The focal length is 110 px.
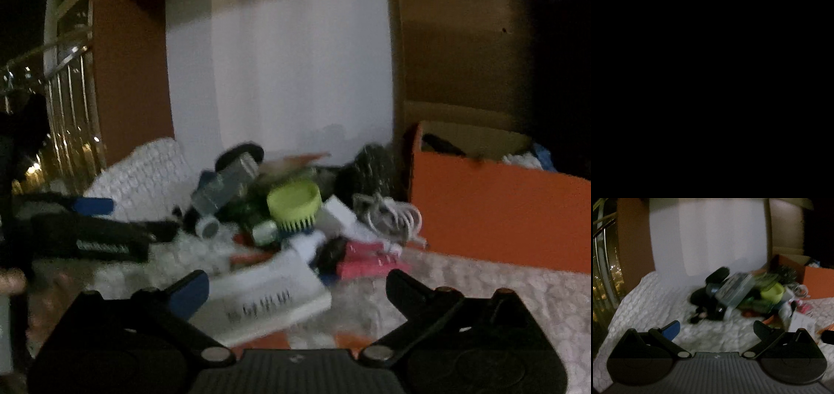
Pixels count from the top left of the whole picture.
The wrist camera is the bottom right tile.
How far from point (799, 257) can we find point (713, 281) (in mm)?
402

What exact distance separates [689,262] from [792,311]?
14.46 inches

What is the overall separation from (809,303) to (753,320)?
0.198 meters

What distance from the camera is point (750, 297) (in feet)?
0.763

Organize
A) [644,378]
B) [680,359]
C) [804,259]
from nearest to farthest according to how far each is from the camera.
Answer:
[644,378] → [680,359] → [804,259]

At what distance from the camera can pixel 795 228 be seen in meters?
0.339

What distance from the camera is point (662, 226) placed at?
33.5 cm

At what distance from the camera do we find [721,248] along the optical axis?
15.38 inches

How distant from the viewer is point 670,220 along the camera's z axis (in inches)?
12.89

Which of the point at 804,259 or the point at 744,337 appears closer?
the point at 744,337

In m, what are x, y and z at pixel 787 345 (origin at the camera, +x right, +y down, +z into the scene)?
(0.048, 0.034, 0.061)

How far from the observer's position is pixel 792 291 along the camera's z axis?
0.248 meters

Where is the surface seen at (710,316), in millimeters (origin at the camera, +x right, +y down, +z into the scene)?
(-14, 42, 219)

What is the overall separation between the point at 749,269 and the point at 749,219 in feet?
0.670

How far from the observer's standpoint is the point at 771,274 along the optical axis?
0.237 meters

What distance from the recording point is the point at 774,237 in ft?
1.180

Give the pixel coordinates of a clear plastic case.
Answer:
[734, 290]

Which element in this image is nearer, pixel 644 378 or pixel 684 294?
pixel 644 378
